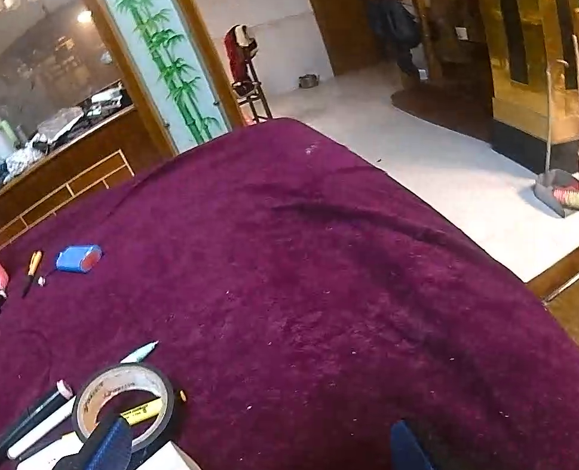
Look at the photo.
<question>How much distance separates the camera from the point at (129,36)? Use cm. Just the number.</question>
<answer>104.4</answer>
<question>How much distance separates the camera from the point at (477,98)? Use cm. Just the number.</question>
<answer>225.8</answer>
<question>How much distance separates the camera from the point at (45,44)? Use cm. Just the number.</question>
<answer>96.2</answer>
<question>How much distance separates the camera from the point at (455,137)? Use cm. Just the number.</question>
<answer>220.0</answer>
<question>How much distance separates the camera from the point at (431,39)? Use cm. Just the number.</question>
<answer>264.5</answer>
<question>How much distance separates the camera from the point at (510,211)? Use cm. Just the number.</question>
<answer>146.9</answer>
